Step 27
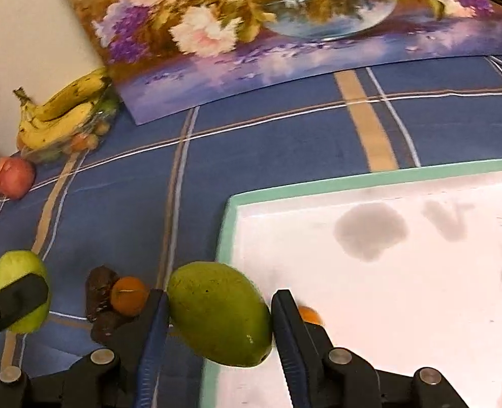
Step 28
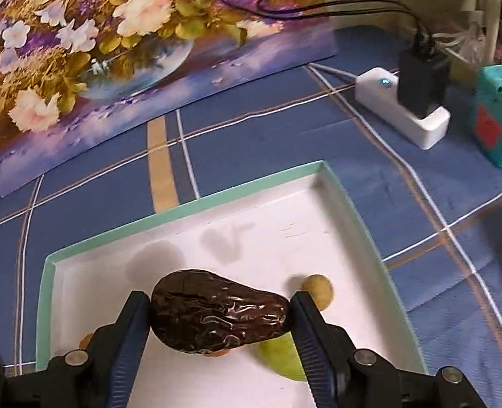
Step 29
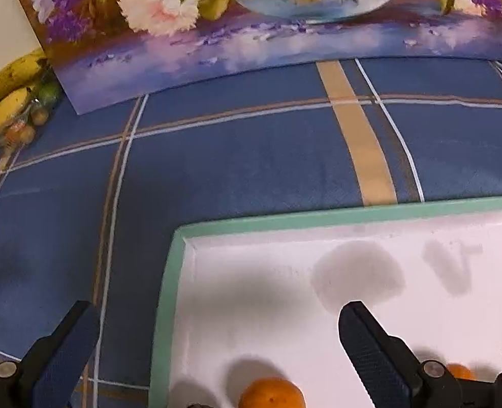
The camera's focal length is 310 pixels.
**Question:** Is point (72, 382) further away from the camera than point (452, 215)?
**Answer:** nope

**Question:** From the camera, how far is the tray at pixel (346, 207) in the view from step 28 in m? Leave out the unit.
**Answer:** 0.246

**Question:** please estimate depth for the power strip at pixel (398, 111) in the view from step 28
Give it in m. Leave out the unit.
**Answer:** 0.298

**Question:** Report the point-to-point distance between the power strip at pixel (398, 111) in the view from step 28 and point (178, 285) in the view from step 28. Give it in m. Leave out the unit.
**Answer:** 0.293

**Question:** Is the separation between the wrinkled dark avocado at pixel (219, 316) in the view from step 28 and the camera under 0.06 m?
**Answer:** nope

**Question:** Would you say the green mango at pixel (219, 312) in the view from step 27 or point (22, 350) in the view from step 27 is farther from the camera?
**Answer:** point (22, 350) in the view from step 27

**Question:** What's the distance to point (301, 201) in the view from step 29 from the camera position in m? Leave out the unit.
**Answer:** 0.214

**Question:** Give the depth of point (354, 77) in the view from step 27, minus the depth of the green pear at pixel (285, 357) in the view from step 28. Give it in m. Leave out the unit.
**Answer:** 0.175

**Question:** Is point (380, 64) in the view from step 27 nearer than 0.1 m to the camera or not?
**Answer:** nope

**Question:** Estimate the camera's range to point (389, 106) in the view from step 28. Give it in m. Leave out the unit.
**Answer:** 0.307

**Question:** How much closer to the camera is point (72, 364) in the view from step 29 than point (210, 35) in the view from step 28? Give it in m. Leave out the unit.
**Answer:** 0.287

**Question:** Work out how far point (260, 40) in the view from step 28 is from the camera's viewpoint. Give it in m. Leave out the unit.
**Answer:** 0.381

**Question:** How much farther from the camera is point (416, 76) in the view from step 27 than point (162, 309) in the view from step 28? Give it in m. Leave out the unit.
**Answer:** 0.215

